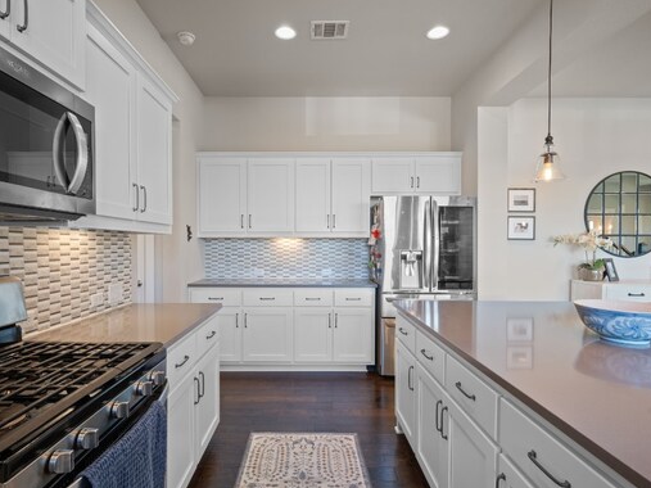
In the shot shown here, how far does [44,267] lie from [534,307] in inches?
106

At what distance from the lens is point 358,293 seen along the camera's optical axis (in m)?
3.90

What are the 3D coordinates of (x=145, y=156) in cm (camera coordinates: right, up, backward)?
(-97, 47, -202)

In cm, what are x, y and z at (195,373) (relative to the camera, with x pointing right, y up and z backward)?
(-69, -68, -198)

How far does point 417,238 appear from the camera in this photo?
12.4ft

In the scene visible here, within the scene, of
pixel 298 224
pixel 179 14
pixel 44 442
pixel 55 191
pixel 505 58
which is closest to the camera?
pixel 44 442

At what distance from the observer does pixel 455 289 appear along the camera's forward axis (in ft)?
12.5

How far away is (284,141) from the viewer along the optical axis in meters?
4.44

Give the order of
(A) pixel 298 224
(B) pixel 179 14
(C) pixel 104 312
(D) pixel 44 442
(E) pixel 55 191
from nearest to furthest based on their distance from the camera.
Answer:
(D) pixel 44 442 → (E) pixel 55 191 → (C) pixel 104 312 → (B) pixel 179 14 → (A) pixel 298 224

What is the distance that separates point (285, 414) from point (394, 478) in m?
1.05

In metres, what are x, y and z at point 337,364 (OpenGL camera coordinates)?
(0.11, -1.24, -3.91)

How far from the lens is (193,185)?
3.97 m

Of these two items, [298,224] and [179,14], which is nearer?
[179,14]

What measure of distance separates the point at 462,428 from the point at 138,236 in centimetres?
277

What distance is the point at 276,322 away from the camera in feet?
12.7

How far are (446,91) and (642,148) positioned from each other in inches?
95.1

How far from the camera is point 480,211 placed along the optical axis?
12.6ft

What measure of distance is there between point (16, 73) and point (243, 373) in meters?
3.35

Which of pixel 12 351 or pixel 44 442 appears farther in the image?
pixel 12 351

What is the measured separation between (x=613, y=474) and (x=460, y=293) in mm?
3126

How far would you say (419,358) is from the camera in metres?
2.10

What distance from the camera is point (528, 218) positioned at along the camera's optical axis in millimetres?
4501

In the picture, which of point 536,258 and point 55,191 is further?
point 536,258
